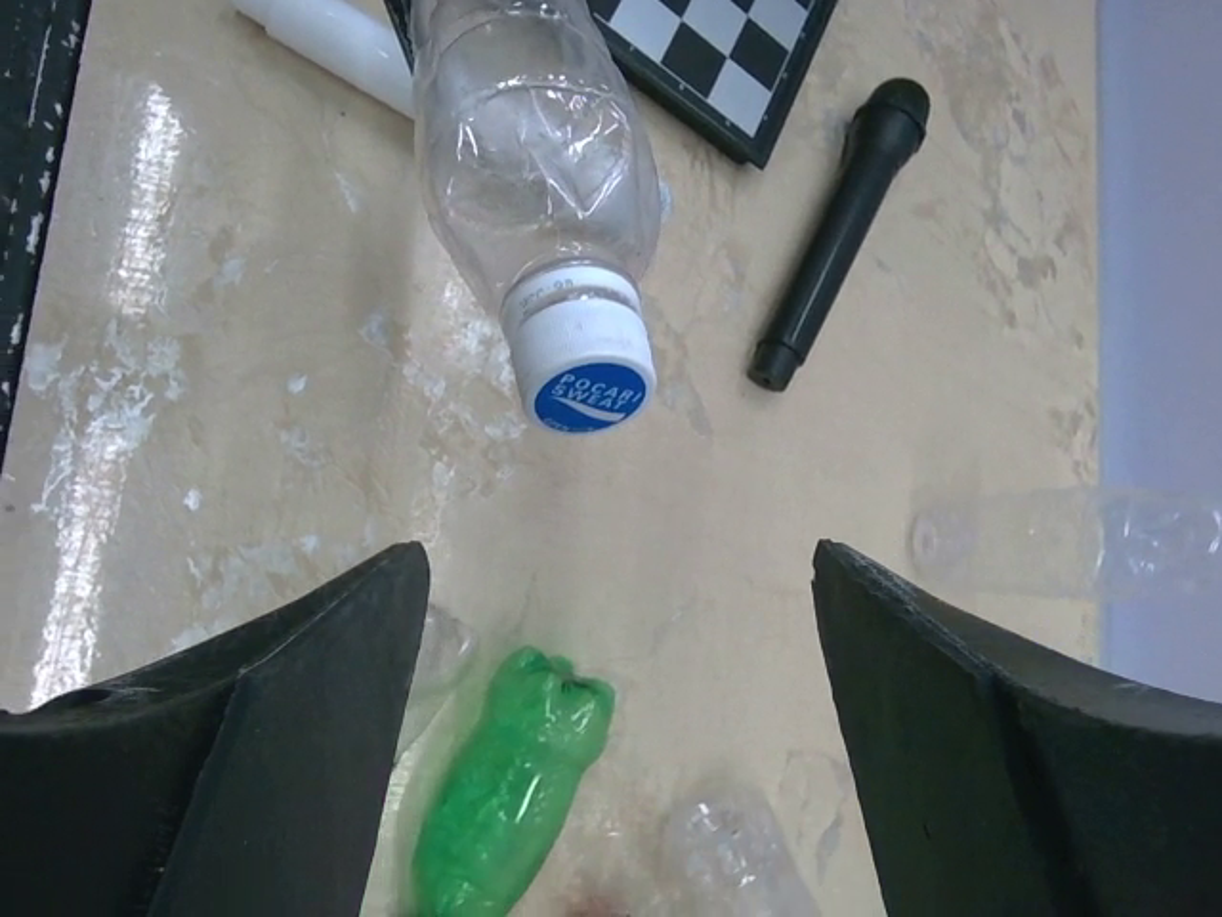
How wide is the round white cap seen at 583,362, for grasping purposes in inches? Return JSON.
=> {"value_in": 1.1}
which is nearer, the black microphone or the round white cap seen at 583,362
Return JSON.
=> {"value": "round white cap"}
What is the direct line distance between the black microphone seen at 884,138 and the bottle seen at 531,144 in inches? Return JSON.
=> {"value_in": 15.4}
